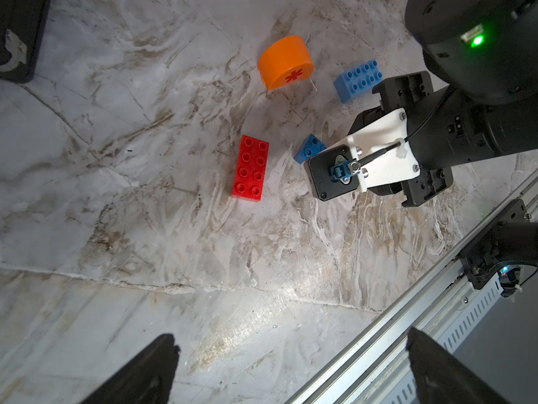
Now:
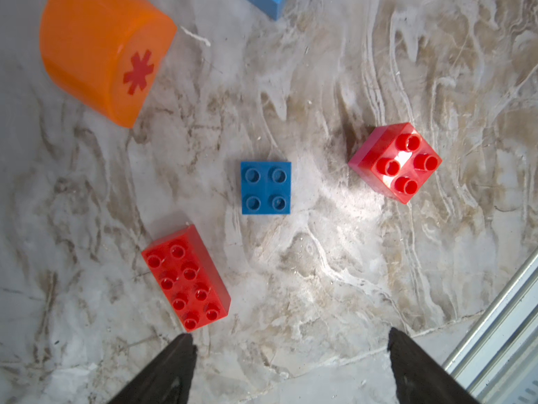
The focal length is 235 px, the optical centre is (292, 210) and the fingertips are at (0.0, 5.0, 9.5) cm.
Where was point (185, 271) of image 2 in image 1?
[259, 158]
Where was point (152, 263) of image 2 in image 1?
[246, 141]
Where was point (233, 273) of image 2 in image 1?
[267, 188]
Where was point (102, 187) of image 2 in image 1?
[235, 99]
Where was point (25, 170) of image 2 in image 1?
[207, 65]
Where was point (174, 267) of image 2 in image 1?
[255, 152]
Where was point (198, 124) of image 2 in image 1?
[295, 111]
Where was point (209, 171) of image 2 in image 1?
[287, 131]
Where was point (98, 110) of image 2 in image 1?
[262, 75]
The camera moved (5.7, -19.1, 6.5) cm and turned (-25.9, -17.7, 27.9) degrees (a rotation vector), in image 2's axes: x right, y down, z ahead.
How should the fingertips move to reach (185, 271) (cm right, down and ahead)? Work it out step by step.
Same point in image 1: (259, 158)
Lens distortion: small
Corrected for the turn = (259, 158) rotated by (25.9, 17.7, -27.9) degrees = (277, 40)
Disparity in y = 40 - 271 = -231 px
Pixels from centre = 40 - 210 = -170 px
Depth = (focal length * move down - pixels from centre * move ahead) / disparity = (235 * (-19.1) - (-170) * 6.5) / (-231) = (-4488.5 - (-1105)) / (-231) = -3383.5 / (-231) = 14.6 cm
Right of the camera ≈ -6.6 cm
Down from the camera ≈ 3.6 cm
Offset = (right, down, depth) - fingertips = (-6.6, 3.6, 14.6) - (0.0, 5.0, 9.5) = (-6.6, -1.4, 5.1) cm
Would closing now pinch that exact spot? no
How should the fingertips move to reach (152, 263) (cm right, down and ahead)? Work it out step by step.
Same point in image 1: (246, 141)
Lens distortion: small
Corrected for the turn = (246, 141) rotated by (25.9, 17.7, -27.9) degrees = (253, 29)
Disparity in y = 29 - 263 = -234 px
Pixels from centre = 29 - 210 = -181 px
Depth = (focal length * move down - pixels from centre * move ahead) / disparity = (235 * (-19.1) - (-181) * 6.5) / (-234) = (-4488.5 - (-1176.5)) / (-234) = -3312 / (-234) = 14.2 cm
Right of the camera ≈ -8.5 cm
Down from the camera ≈ 3.0 cm
Offset = (right, down, depth) - fingertips = (-8.5, 3.0, 14.2) - (0.0, 5.0, 9.5) = (-8.5, -2.0, 4.7) cm
Would closing now pinch that exact spot? no
